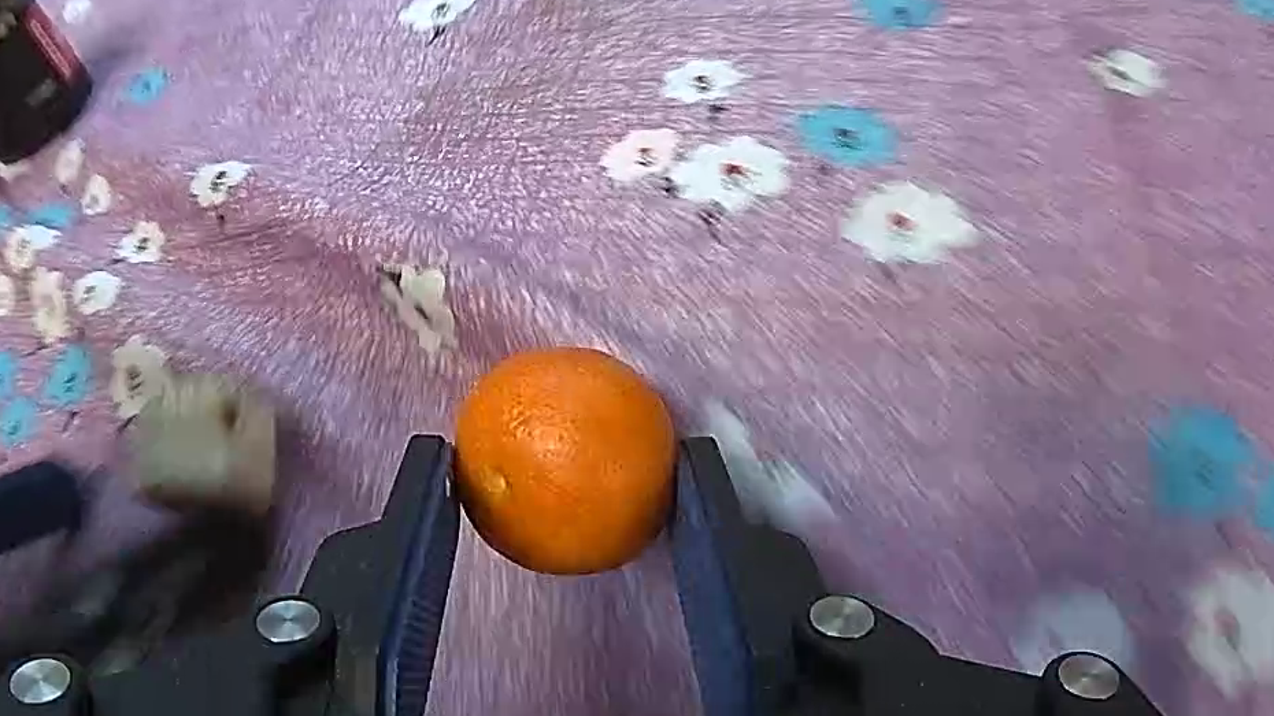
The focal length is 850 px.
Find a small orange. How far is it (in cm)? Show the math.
Position in the image: (569, 446)
Edges: (565, 348), (565, 572)
Apparent size = 572 - 348 = 224 px
Real size ~ 3.2 cm
Distance from the camera = focal length * real size / apparent size = 850 * 3.2 / 224 = 12.1 cm
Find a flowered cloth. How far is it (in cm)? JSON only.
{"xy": [1132, 243], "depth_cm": 14.9}
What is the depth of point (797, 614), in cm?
7.8
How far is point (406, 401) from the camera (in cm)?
17.6
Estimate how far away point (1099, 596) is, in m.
0.111
